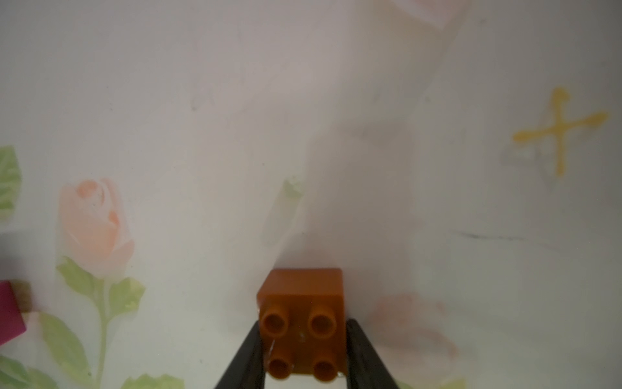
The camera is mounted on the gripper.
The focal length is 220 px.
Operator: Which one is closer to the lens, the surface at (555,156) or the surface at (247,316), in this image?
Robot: The surface at (555,156).
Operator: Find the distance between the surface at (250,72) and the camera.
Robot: 0.087 m.
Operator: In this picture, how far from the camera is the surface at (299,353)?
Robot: 0.078 m.
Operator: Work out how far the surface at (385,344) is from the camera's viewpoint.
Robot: 0.098 m.
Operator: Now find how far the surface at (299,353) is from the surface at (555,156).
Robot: 0.110 m.
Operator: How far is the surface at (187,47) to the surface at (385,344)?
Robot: 0.146 m.
